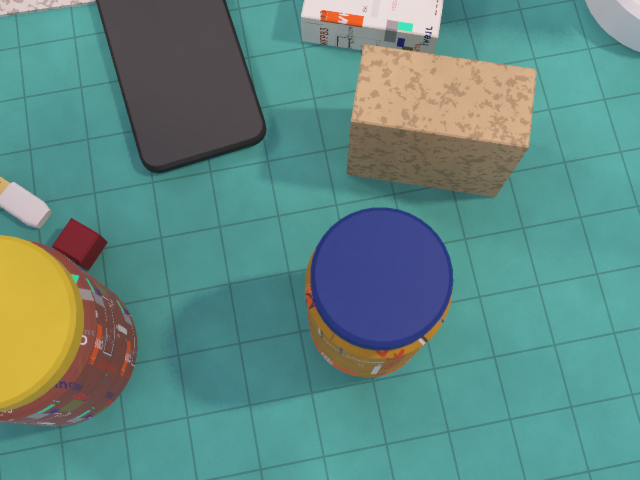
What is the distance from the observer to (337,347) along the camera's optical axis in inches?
13.12

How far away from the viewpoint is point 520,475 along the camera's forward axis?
0.41 m

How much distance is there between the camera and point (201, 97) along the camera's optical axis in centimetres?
44.8

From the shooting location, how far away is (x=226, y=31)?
0.46 m

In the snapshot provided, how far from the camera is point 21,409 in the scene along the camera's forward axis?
329 mm

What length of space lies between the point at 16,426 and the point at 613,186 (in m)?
0.35

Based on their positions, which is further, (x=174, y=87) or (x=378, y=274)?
(x=174, y=87)

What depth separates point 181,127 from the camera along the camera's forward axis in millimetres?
443

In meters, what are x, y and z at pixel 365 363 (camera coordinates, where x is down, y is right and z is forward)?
(0.054, 0.020, 0.349)

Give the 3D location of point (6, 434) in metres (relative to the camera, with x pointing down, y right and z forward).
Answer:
(0.101, -0.163, 0.411)

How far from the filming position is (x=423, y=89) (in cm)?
37.7

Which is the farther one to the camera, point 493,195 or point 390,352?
point 493,195

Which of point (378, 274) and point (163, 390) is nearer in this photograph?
point (378, 274)

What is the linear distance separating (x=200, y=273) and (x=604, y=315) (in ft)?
0.72

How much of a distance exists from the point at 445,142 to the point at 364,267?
9.6 centimetres

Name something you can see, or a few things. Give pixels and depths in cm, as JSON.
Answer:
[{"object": "box", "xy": [439, 120], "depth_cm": 37.3}]

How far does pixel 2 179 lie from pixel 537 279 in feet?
0.98

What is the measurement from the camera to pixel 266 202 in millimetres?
443
